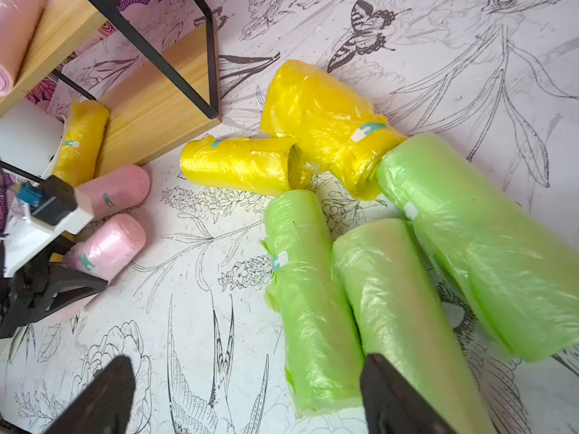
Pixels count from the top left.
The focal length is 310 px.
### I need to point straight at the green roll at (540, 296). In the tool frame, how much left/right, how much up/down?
right: 146 millimetres / down: 25 millimetres

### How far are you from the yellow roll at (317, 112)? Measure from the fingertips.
207 millimetres

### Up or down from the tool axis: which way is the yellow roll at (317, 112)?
up

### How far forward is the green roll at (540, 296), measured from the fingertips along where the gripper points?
58 millimetres

